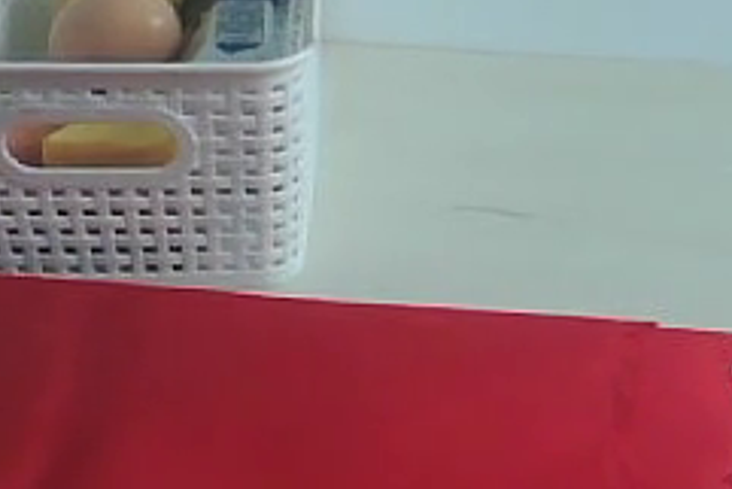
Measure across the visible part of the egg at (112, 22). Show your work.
Physical size ≈ 5.0 cm
Edge pixels: (53, 22), (180, 22)
Apparent size = 180 − 53 = 127 px
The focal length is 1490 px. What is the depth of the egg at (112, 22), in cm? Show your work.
Depth = focal length × physical size ÷ apparent size = 1490 × 5.0 ÷ 127 = 58.7 cm
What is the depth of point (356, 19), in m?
0.686
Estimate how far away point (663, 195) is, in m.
0.586
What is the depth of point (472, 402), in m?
0.459
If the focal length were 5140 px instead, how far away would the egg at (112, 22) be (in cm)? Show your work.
Depth = focal length × physical size ÷ apparent size = 5140 × 5.0 ÷ 127 = 202.4 cm
